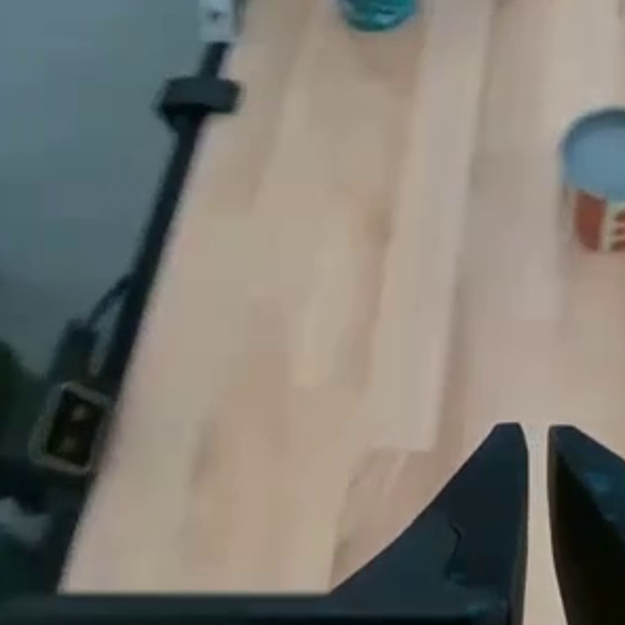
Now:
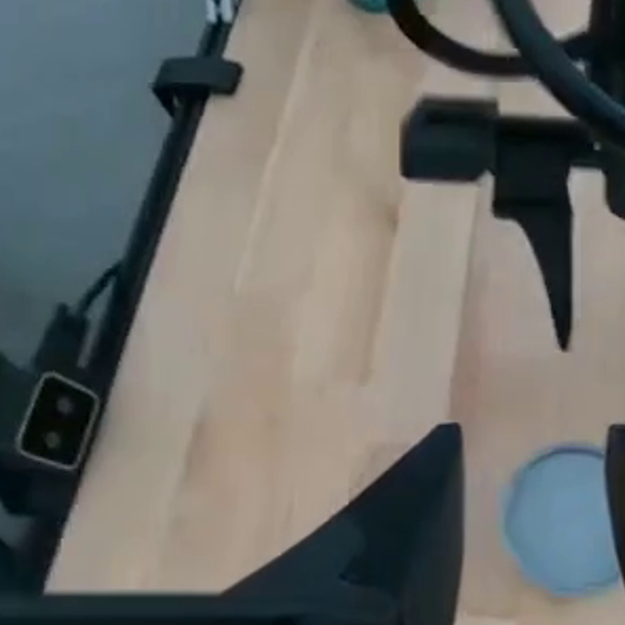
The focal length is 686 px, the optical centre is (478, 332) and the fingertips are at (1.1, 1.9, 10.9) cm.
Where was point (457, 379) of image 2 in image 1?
[446, 384]
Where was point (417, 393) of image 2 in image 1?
[408, 397]
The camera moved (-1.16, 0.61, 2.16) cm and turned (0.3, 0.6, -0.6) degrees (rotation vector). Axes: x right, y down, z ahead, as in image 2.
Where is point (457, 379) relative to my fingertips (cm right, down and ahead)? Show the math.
Same point in image 1: (446, 384)
Lens distortion: small
Without the rotation = (446, 384) rotated by (-0.3, -0.6, 0.6) degrees = (438, 387)
Disparity in x = 438 − 457 = -19 px
Pixels from centre = 438 − 478 = -40 px
Depth = (focal length × move right − pixels from centre × move ahead) ÷ disparity = (686 × (-1.16) − (-40) × 2.16) ÷ (-19) = (-795.76 − (-86.4)) ÷ (-19) = -709.36 ÷ (-19) = 37.3 cm
Right of the camera = (x − centre x) × depth ÷ focal length = (457 − 478) × 37.3 ÷ 686 = -1.1 cm
Down from the camera = (y − centre y) × depth ÷ focal length = (379 − 332) × 37.3 ÷ 686 = 2.6 cm
Offset = (right, down, depth) − fingertips = (-1.1, 2.6, 37.3) − (1.1, 1.9, 10.9) = (-2.2, 0.7, 26.4) cm
If I closed now, would that point be between the fingertips? no
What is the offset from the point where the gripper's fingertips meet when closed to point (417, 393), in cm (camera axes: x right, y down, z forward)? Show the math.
Same point in image 1: (408, 397)
Lens distortion: small
Without the rotation = (408, 397) rotated by (-0.3, -0.6, 0.6) degrees = (400, 400)
Disparity in x = 400 − 417 = -17 px
Pixels from centre = 400 − 478 = -78 px
Depth = (focal length × move right − pixels from centre × move ahead) ÷ disparity = (686 × (-1.16) − (-78) × 2.16) ÷ (-17) = (-795.76 − (-168.48)) ÷ (-17) = -627.28 ÷ (-17) = 36.9 cm
Right of the camera = (x − centre x) × depth ÷ focal length = (417 − 478) × 36.9 ÷ 686 = -3.3 cm
Down from the camera = (y − centre y) × depth ÷ focal length = (393 − 332) × 36.9 ÷ 686 = 3.3 cm
Offset = (right, down, depth) − fingertips = (-3.3, 3.3, 36.9) − (1.1, 1.9, 10.9) = (-4.4, 1.4, 26.0) cm
If I closed now, would that point be between the fingertips? no
